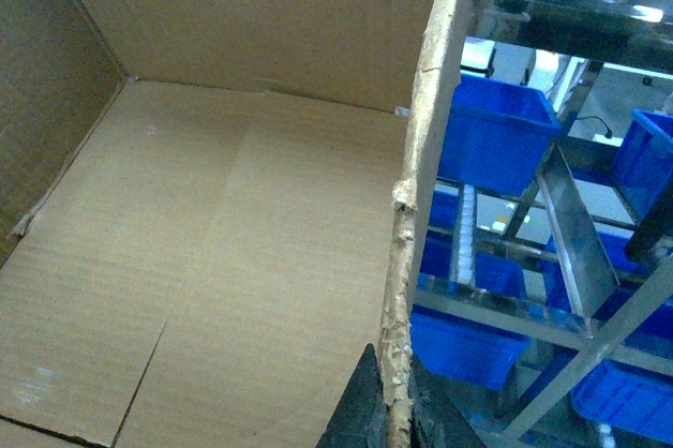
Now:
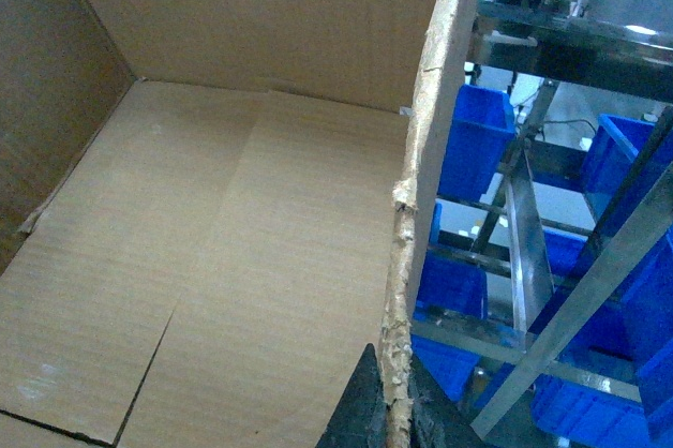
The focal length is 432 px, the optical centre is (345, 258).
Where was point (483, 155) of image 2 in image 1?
[526, 151]
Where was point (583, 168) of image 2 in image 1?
[615, 163]
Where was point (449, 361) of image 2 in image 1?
[496, 351]
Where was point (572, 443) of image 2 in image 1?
[614, 429]
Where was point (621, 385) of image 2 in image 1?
out of view
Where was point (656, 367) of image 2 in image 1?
out of view
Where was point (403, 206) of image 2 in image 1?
moved
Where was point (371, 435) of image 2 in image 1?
on the gripper
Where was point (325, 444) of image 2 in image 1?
on the gripper
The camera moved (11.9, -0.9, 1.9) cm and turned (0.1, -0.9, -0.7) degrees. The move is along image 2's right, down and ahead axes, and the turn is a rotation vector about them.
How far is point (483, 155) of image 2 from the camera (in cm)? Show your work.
Same point in image 1: (526, 151)
Lens distortion: small
Corrected for the turn = (526, 151) rotated by (-0.1, 0.9, 0.7) degrees = (535, 153)
Parallax in x = 535 - 483 = 52 px
Pixels from centre = 535 - 345 = 190 px
Depth = (focal length * move right - pixels from centre * move ahead) / parallax = (432 * 11.9 - 190 * 1.9) / 52 = (5140.8 - 361) / 52 = 4779.8 / 52 = 91.9 cm
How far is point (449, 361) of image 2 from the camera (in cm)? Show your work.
Same point in image 1: (496, 351)
Lens distortion: small
Corrected for the turn = (496, 351) rotated by (-0.1, 0.9, 0.7) degrees = (503, 354)
Parallax in x = 503 - 449 = 54 px
Pixels from centre = 503 - 345 = 158 px
Depth = (focal length * move right - pixels from centre * move ahead) / parallax = (432 * 11.9 - 158 * 1.9) / 54 = (5140.8 - 300.2) / 54 = 4840.6 / 54 = 89.6 cm
